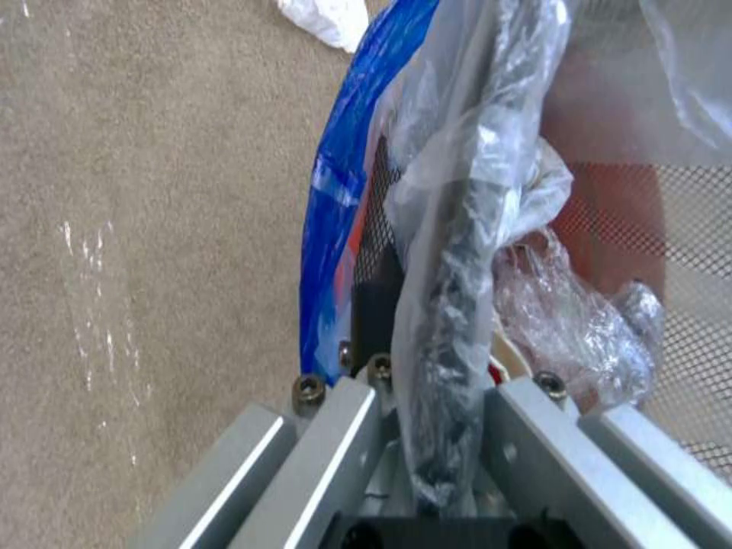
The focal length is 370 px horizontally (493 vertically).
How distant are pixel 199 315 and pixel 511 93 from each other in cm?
31.7

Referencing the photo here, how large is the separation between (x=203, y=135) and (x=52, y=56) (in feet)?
0.39

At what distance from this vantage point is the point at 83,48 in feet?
1.01

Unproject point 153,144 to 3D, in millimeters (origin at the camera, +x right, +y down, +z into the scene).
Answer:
(-187, -87, 329)

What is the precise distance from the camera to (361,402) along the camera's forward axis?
91 millimetres

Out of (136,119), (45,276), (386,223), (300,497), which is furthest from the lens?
(136,119)

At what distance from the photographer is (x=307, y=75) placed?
15.86 inches

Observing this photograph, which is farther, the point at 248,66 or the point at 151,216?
the point at 248,66

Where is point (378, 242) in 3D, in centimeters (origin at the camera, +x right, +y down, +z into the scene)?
(0.6, -1.0, 15.7)

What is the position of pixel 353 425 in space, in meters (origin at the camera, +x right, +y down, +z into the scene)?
(-0.002, 0.026, 0.085)

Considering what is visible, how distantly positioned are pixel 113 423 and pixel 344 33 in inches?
14.37

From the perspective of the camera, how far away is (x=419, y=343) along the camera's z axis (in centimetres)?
9.5

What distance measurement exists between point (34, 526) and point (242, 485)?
324 mm

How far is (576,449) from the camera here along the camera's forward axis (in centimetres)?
7.2

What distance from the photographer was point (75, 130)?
30.2 centimetres

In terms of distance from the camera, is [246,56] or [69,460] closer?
[69,460]

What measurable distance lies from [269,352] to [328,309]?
221mm

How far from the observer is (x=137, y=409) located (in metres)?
0.31

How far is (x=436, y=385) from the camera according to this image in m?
0.10

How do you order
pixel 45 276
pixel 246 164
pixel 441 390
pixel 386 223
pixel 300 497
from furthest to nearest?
1. pixel 246 164
2. pixel 45 276
3. pixel 386 223
4. pixel 441 390
5. pixel 300 497

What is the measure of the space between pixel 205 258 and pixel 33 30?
0.603ft

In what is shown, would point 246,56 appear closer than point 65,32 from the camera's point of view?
No

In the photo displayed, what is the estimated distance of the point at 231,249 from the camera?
14.02 inches
